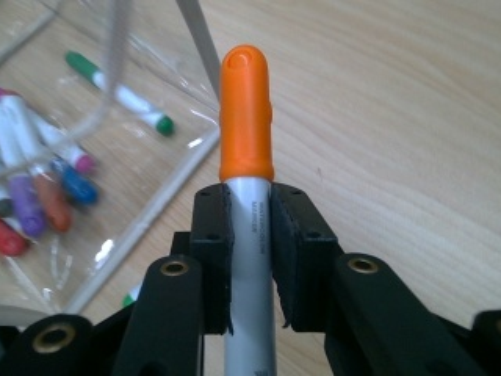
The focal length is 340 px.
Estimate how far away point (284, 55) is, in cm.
29.7
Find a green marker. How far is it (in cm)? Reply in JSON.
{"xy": [135, 104], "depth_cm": 28.9}
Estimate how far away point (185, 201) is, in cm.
25.6
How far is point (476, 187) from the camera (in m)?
0.232
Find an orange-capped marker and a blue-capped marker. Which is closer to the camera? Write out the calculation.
Orange-capped marker: at (245, 108), depth ≈ 11.9 cm
Blue-capped marker: at (79, 188), depth ≈ 25.5 cm
Depths: 11.9 < 25.5
Closer to the camera: orange-capped marker
